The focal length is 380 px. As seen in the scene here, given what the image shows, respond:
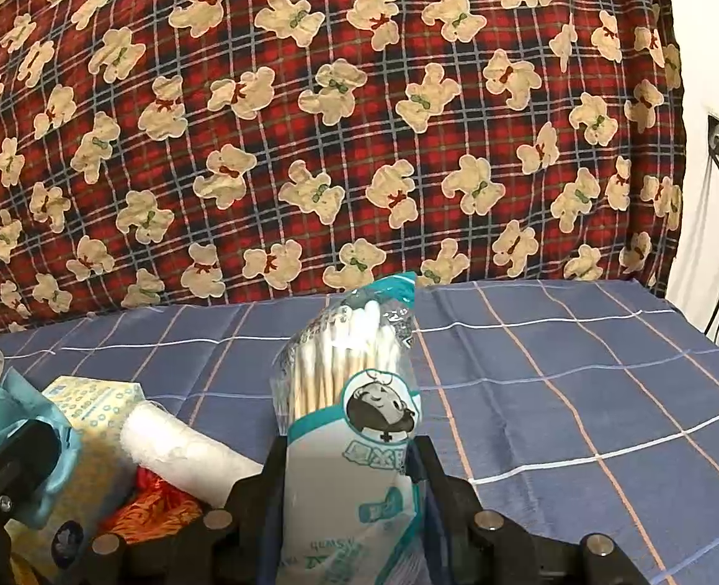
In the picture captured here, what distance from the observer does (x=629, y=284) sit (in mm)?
448

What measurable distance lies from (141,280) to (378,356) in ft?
1.40

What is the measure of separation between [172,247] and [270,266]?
4.81 inches

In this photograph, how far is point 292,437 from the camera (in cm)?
9.9

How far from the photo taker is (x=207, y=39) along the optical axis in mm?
319

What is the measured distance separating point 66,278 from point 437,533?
21.27 inches

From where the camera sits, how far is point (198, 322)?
0.40 metres

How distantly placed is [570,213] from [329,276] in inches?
12.66

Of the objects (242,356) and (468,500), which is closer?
(468,500)

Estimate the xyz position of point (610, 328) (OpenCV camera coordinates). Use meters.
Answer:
(0.268, 0.028, 0.342)

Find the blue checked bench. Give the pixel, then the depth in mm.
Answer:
(593, 391), 250 mm

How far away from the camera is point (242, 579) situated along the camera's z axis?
56 millimetres

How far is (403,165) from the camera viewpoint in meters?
0.41

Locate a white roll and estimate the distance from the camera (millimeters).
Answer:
(183, 454), 154 millimeters

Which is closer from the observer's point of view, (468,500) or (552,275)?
(468,500)

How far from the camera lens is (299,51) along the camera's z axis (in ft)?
1.13

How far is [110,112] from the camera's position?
330mm

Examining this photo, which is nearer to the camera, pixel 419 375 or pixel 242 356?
pixel 419 375

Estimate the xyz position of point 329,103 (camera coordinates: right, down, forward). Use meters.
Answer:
(-0.031, -0.205, 0.374)
